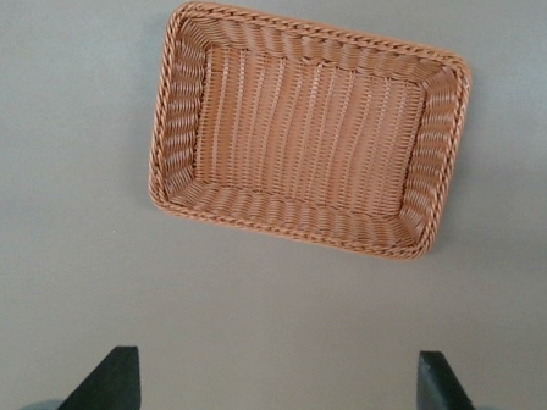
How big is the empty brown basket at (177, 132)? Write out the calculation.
Physical size: about 34.6 cm
Edge pixels: (156, 101), (454, 161)
Apparent size = sqrt((454 - 156)^2 + (161 - 101)^2) = 304 px
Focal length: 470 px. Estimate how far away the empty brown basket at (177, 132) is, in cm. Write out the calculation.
Depth = focal length * physical size / apparent size = 470 * 34.6 / 304 = 53.5 cm
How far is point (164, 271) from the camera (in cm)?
64.1
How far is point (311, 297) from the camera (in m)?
0.64
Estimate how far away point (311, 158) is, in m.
0.60
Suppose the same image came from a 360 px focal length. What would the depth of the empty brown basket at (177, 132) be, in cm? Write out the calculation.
Depth = focal length * physical size / apparent size = 360 * 34.6 / 304 = 41.0 cm
